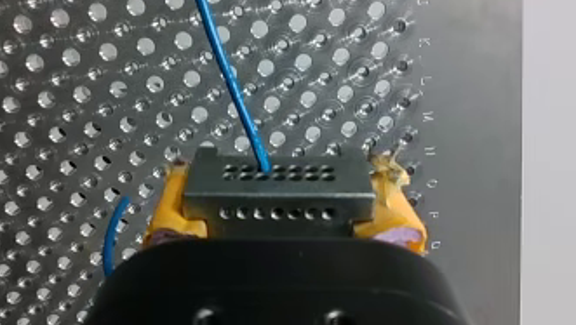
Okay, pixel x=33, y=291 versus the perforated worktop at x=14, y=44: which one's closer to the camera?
the perforated worktop at x=14, y=44
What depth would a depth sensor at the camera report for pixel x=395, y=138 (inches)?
approx. 11.4 inches
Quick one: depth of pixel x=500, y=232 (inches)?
approx. 12.2 inches
